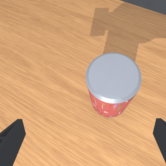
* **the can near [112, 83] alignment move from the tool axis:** Right 1 inch and up 0 inches
